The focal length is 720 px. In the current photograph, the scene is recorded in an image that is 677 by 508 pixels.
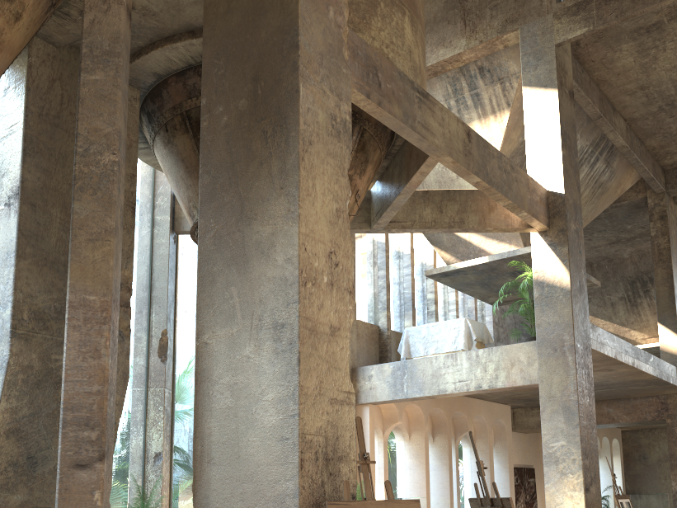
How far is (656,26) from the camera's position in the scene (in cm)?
1289

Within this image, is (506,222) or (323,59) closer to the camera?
(323,59)

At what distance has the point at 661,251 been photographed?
690 inches

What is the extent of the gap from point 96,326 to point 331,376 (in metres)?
1.82

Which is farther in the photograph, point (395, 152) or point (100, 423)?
point (395, 152)

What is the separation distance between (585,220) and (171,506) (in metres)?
31.6

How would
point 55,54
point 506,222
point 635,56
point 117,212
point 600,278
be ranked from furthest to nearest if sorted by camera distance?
point 600,278 → point 635,56 → point 506,222 → point 55,54 → point 117,212

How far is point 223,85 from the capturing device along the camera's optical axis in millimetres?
6194

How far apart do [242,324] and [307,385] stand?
77 centimetres

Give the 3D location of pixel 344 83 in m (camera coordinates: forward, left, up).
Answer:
(6.08, -0.05, 1.33)

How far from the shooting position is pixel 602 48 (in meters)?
13.5

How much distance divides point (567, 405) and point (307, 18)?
718 cm

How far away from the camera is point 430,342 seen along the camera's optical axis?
13.6 m

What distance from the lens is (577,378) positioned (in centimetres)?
1060

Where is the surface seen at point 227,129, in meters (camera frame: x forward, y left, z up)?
(6.03, 0.88, 0.96)

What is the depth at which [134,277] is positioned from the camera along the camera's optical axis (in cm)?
4485

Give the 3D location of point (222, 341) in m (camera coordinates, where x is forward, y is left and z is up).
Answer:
(5.47, 0.88, -0.66)

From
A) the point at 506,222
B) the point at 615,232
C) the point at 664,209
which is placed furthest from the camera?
the point at 615,232

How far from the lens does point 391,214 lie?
10973mm

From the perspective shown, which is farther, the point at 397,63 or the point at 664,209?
the point at 664,209

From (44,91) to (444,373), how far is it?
7.59 meters

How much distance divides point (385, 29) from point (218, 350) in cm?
486

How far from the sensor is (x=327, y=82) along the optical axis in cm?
590
